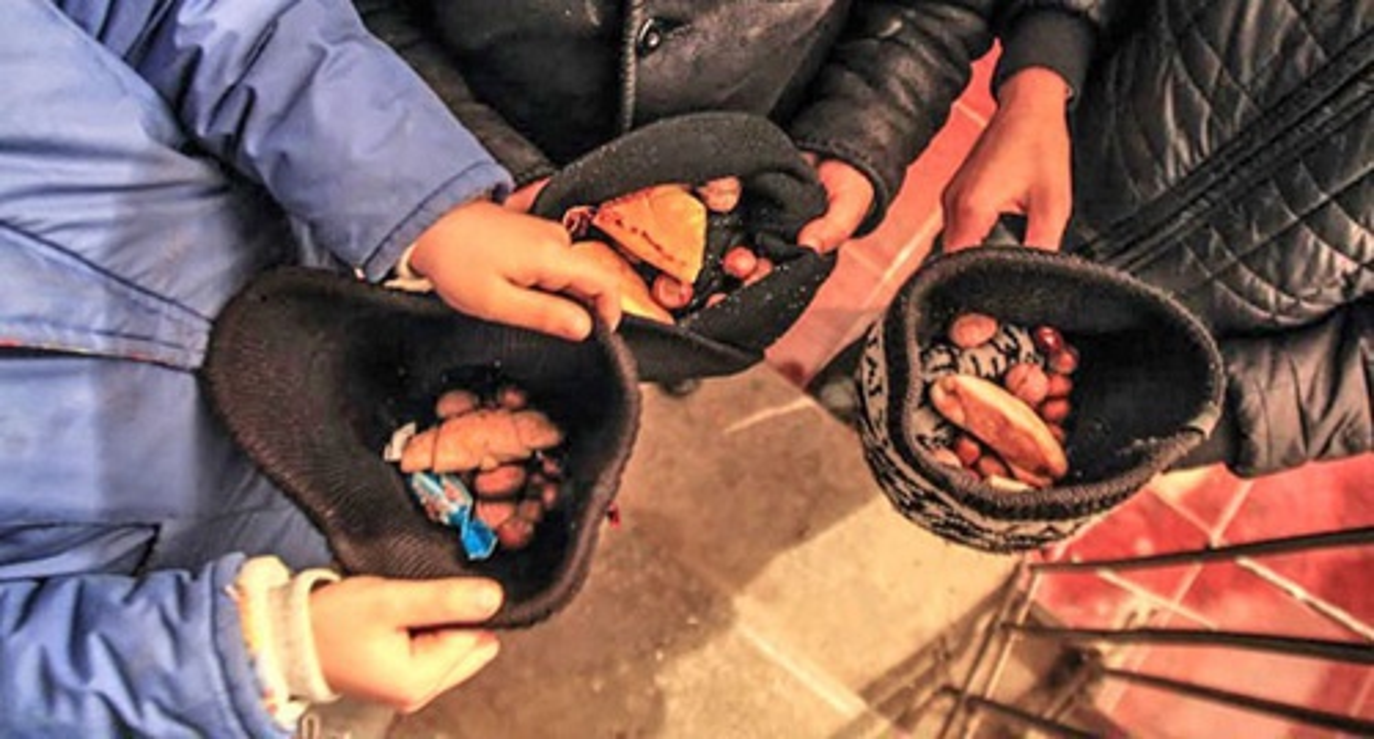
direct distance the black knit hat @ <380, 380>–the spot at <845, 108>: 31.2 cm.
camera-nearest of the spot at <817, 421> and the spot at <1023, 289>: The spot at <1023, 289>.
distance from camera to the black knit hat @ <380, 380>: 101.4 cm.
